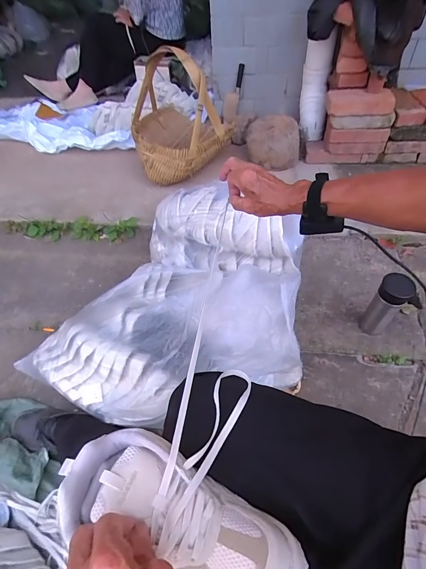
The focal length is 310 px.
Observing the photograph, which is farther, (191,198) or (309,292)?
(309,292)

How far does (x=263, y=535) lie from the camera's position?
0.975 feet

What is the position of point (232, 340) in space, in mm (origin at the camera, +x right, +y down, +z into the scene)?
(43, 123, 681)

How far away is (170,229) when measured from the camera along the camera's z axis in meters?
0.944

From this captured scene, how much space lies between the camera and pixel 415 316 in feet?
3.069

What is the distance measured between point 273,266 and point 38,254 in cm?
88.1

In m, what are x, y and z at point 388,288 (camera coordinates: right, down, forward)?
(0.440, 0.011, 0.779)

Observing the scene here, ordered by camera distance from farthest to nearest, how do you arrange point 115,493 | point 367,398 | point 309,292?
point 309,292
point 367,398
point 115,493

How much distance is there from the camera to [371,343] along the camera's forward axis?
891mm

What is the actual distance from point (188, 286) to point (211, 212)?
0.722 ft

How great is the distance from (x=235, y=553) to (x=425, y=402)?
718 millimetres

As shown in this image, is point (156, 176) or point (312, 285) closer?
point (312, 285)

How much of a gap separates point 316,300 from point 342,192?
609 mm

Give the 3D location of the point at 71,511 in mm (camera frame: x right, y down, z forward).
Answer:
(-137, 220, 301)

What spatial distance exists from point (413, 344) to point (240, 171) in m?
0.733

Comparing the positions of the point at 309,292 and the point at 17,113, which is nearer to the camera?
the point at 309,292

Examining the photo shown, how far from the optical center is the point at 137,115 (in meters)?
1.389

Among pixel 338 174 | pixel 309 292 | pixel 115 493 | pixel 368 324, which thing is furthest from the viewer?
pixel 338 174

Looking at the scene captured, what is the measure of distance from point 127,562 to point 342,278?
3.278 ft

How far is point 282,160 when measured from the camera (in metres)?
1.313

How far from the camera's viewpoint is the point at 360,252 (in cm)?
111.7

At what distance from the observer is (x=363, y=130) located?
1.280 m

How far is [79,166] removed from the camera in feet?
4.803
